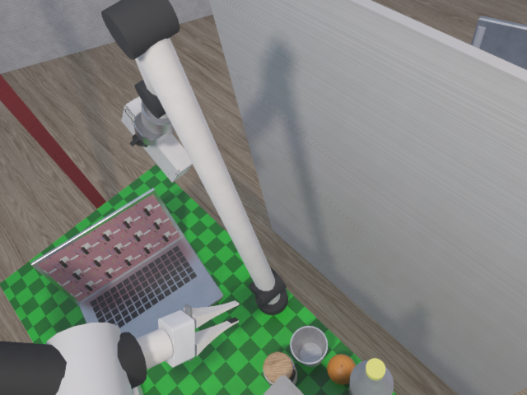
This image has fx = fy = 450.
| the laptop @ (131, 268) depth (centimetres) | 117.9 |
| depth of the surface at (314, 345) (centimetres) | 101.9 |
| depth reading for the surface at (269, 367) (centimetres) | 92.0 |
| direct distance the bottle @ (370, 378)–the jar @ (279, 368) (centimetres) | 26.1 |
| farther object (the bottle @ (370, 378) | the jar @ (279, 368)) | jar |
| range the cup @ (309, 346) to the surface at (61, 129) (centimetres) | 245.1 |
